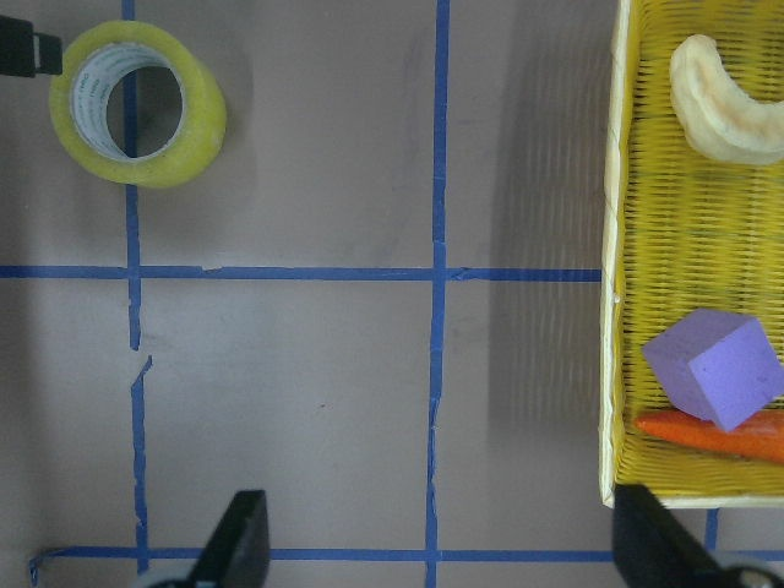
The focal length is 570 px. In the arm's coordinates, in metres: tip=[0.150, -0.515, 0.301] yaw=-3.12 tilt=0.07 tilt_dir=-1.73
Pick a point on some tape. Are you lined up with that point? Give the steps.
Tape: at (118, 48)
Going straight down, the gripper lands at: (407, 353)
Gap right in the picture ≈ -0.200 m
Gap up in the picture ≈ 0.229 m
Picture right, in the arm's axes = (cos(yaw), sin(yaw)) = (cos(-3.12), sin(-3.12)) = (-1.000, -0.022)
Picture up, in the arm's axes = (-sin(yaw), cos(yaw)) = (0.022, -1.000)
Move = gap right × picture right + gap up × picture up = -0.200 × (-1.000, -0.022) + 0.229 × (0.022, -1.000) = (0.205, -0.225) m
Target = tip + move = (0.150, -0.515) + (0.205, -0.225) = (0.355, -0.740) m
Distance to move = √(0.205² + (-0.225)²) = 0.304 m
Lined up (within 0.02 m)? 0.304 ≥ 0.02, so no
